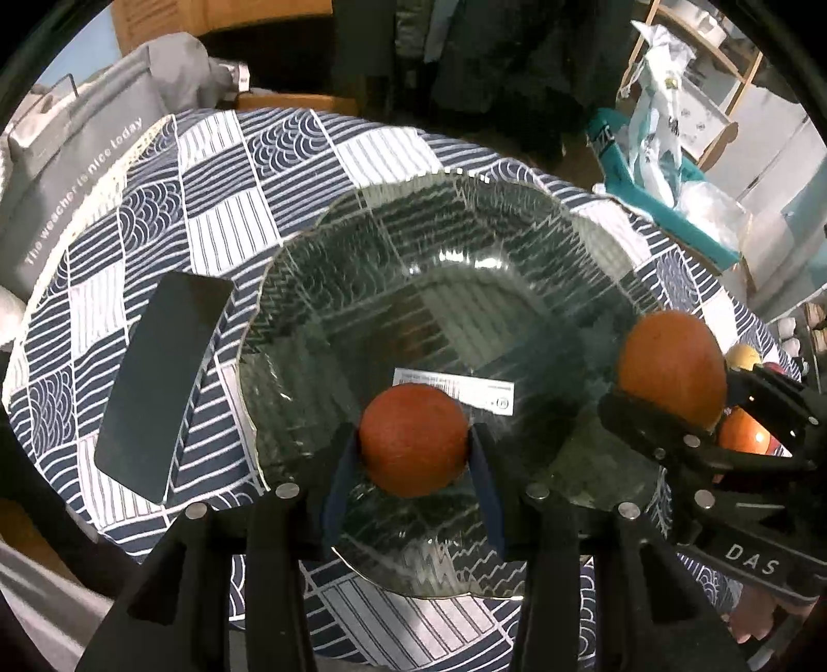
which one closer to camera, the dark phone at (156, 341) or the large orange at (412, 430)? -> I'd say the large orange.
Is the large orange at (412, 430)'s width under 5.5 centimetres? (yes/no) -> Yes
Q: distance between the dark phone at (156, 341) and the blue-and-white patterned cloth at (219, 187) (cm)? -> About 15 centimetres, straight-line.
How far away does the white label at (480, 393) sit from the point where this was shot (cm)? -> Looks like 18 centimetres.
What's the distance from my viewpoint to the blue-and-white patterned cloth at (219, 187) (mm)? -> Around 217 millimetres.
